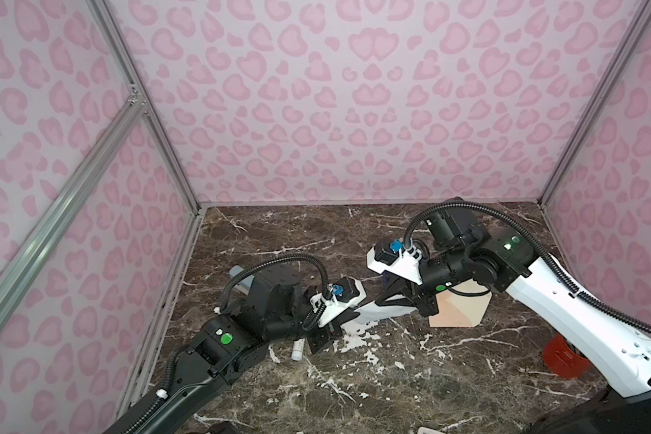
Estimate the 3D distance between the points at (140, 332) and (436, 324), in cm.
78.5
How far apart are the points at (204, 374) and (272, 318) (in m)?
0.110
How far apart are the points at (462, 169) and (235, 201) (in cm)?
76.3
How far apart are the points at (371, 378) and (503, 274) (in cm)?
50.0
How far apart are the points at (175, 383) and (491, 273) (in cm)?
42.4
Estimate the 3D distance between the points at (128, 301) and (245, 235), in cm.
36.2
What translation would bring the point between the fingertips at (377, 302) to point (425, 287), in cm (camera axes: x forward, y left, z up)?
-7.2, -7.3, 3.7
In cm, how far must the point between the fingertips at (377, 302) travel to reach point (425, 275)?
11.7
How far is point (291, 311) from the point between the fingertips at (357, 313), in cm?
15.0
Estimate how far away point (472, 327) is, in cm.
94.3
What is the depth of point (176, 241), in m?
1.181
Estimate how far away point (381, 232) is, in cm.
115.0
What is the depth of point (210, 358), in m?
0.476
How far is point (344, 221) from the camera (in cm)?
118.8
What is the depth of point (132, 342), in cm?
96.4
